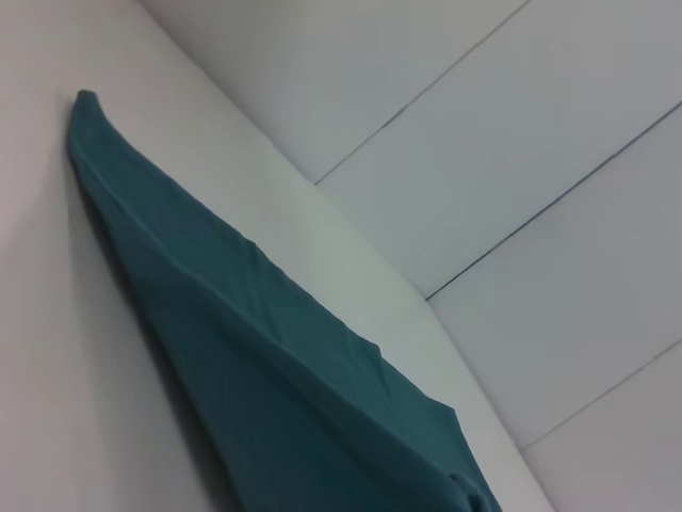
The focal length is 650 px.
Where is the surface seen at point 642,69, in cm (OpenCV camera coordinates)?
(55.9, -34.6, 119.1)

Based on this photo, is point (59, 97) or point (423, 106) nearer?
point (59, 97)

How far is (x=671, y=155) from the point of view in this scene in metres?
1.217

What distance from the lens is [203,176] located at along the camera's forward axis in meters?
0.593

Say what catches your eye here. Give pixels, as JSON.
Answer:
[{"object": "shirt", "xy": [246, 353]}]

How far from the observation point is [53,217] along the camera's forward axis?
333 mm

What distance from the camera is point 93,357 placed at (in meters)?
0.278

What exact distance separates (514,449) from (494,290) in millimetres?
353

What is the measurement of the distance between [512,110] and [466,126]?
88 mm

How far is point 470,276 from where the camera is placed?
133.9 cm

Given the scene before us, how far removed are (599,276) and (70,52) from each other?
95.7 cm

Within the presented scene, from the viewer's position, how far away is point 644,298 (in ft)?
3.599

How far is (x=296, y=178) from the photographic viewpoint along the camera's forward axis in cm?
103.6

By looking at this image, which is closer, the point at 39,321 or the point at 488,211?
the point at 39,321

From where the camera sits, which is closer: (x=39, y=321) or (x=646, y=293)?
(x=39, y=321)

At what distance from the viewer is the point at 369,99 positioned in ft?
3.530

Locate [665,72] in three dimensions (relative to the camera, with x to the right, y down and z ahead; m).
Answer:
(0.610, -0.347, 1.208)

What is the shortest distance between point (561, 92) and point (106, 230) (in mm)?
1006
